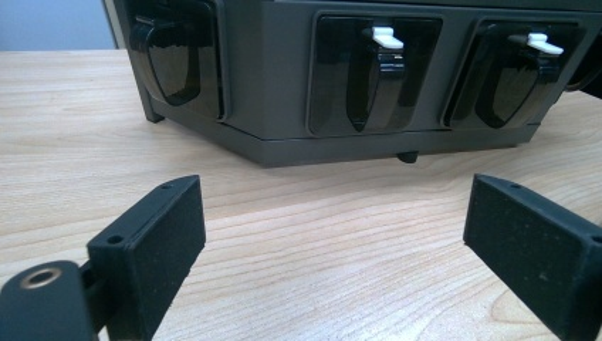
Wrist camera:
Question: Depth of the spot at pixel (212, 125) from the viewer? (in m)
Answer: Looks like 0.228 meters.

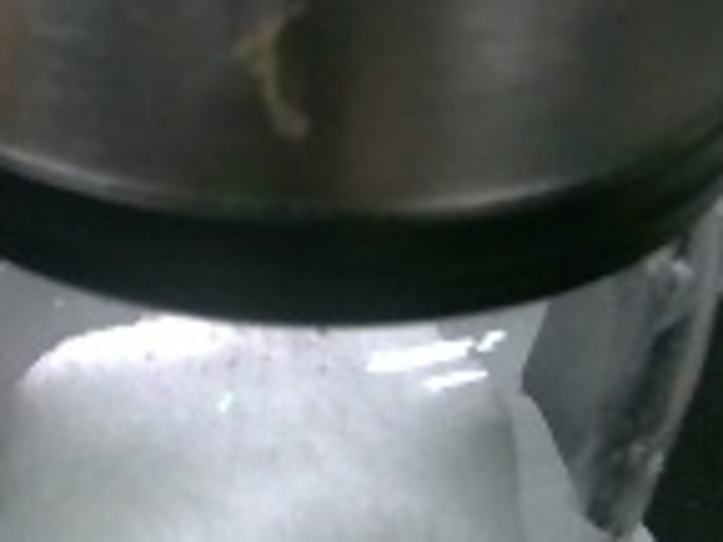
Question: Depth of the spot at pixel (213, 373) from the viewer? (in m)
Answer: Looks like 0.063 meters.

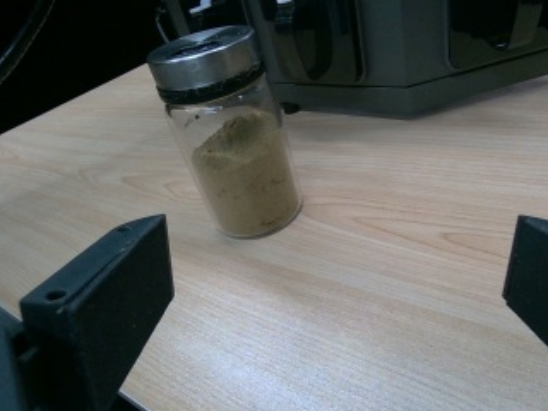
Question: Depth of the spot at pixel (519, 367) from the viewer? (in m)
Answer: Looks like 0.117 meters.

